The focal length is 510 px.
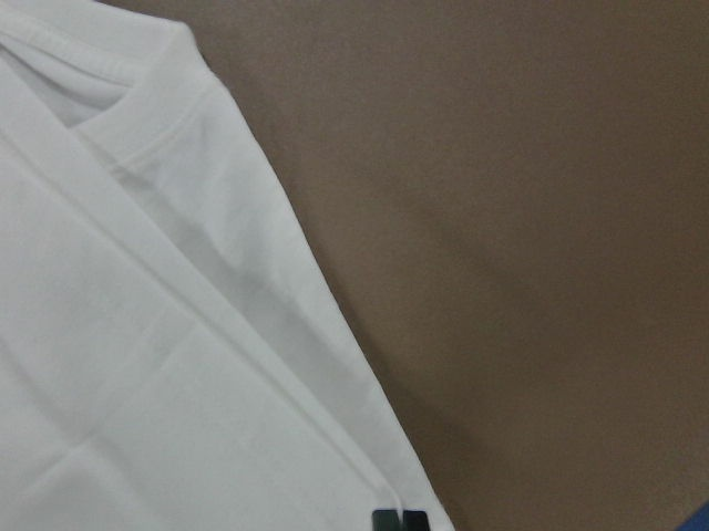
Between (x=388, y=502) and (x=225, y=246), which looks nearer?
(x=388, y=502)

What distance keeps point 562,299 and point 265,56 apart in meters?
0.141

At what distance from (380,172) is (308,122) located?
0.033 m

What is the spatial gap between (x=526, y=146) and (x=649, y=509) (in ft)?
0.424

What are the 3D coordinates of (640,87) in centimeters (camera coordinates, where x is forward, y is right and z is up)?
(18.1, 10.1, 6.2)

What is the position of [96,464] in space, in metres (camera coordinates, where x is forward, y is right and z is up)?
(0.191, -0.097, -0.075)

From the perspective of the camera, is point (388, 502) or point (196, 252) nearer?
point (388, 502)

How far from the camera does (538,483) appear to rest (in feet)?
0.566

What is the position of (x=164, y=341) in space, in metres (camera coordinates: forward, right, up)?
(0.190, -0.071, -0.029)

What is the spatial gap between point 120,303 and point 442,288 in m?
0.121

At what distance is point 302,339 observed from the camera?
0.600 ft

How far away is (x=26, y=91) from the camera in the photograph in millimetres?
199

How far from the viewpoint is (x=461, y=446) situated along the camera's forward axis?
6.93 inches

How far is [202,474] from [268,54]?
157 millimetres

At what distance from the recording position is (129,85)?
19.3 cm

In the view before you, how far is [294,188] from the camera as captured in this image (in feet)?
0.622

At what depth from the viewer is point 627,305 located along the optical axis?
175 millimetres

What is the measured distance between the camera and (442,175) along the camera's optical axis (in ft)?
0.606

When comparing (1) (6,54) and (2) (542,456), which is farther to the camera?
(1) (6,54)

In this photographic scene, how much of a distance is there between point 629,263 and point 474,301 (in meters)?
0.054

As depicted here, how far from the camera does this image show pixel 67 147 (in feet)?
0.643
